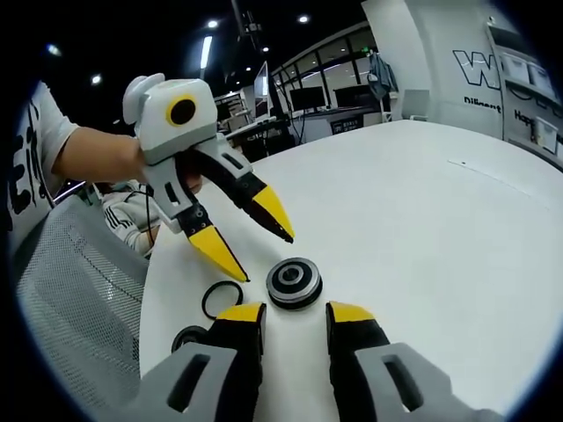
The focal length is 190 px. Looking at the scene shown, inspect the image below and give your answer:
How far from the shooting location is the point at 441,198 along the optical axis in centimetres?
18.5

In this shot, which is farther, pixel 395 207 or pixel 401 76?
pixel 401 76

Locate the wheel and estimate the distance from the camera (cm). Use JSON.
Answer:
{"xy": [295, 281], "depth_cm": 12.8}

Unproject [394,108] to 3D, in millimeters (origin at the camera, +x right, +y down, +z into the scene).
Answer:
(1299, -1331, 1755)

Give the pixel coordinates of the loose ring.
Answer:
(221, 300)

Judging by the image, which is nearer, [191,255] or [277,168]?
[191,255]

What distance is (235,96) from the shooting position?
156.60 inches

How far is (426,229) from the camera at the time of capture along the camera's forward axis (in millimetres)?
154

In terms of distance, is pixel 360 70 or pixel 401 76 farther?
pixel 360 70

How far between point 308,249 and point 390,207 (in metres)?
0.11

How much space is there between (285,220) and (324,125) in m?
2.01

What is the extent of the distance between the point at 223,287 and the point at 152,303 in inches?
4.00

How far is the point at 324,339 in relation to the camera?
102 mm

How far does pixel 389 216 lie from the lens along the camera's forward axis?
18.8cm

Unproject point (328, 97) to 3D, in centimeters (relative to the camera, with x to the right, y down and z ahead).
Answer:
(81.1, -247.8, 325.3)

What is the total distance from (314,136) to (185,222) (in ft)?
7.10

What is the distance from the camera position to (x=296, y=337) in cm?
10.8

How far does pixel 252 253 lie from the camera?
0.20 m

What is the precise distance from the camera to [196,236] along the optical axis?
11.8cm
